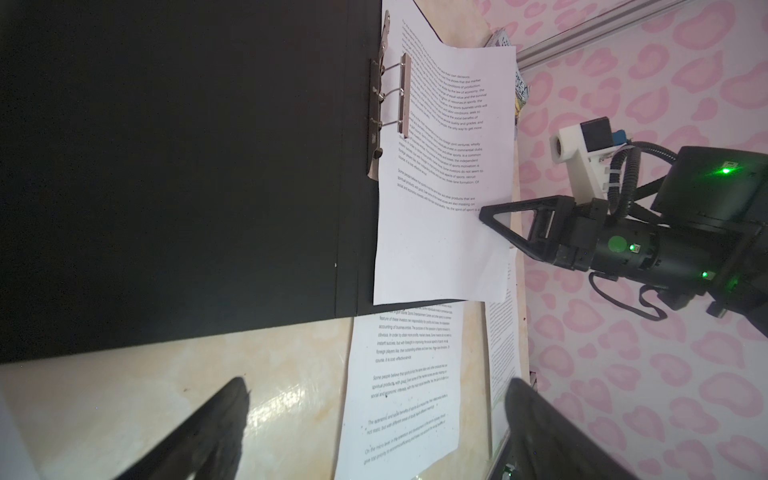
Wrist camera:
Question: What is the two-direction offset between the gripper axis and the metal spine clip at pixel column 380, row 95? Answer in centimetres. No need to be exact. Answer in a sentence.
Answer: Before approaching the metal spine clip at pixel column 380, row 95, the arm must first move 1cm right and 9cm up.

Question: How far should the end effector advance along its axis to be level with the metal spine clip at pixel column 380, row 95? Answer in centimetres. No need to be exact. Answer in a sentence.
Answer: Along where the gripper points, the separation between its tips and the metal spine clip at pixel column 380, row 95 is 19cm.

